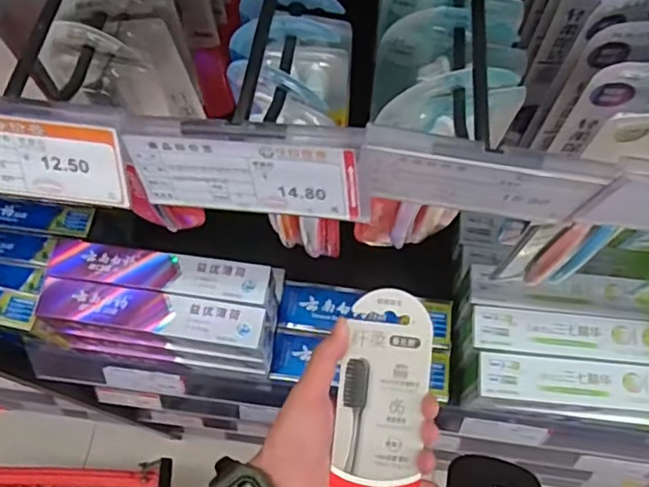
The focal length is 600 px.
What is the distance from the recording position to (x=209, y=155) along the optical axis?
242 mm

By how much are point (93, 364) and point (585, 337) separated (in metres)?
0.529

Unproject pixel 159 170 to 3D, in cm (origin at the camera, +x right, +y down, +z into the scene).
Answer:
(-7.0, -3.1, 25.5)

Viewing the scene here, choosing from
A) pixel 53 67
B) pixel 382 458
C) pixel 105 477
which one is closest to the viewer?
pixel 53 67

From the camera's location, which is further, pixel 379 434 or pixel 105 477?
pixel 105 477

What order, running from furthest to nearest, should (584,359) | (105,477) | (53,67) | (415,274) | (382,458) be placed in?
1. (105,477)
2. (415,274)
3. (584,359)
4. (382,458)
5. (53,67)

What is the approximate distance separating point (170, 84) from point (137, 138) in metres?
0.141

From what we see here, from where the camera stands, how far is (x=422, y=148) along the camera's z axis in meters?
0.225

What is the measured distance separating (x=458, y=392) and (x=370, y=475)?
0.892 ft

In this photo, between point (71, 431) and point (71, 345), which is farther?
point (71, 431)

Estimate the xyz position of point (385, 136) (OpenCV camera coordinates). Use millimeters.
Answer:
(23, -40, 223)

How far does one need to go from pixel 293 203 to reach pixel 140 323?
0.357 m

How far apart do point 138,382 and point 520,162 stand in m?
0.570

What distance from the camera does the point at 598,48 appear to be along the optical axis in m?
0.302

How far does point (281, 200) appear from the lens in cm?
25.3

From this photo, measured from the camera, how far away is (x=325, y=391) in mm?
413

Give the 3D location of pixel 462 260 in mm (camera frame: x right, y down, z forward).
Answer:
(161, 19, 693)

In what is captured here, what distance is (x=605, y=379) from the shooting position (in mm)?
566

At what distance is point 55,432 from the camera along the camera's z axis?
6.010 ft

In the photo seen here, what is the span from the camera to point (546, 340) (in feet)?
1.921

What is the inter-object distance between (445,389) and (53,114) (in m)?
0.495

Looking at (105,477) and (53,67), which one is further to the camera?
(105,477)

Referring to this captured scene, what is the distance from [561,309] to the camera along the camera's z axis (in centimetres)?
59.9
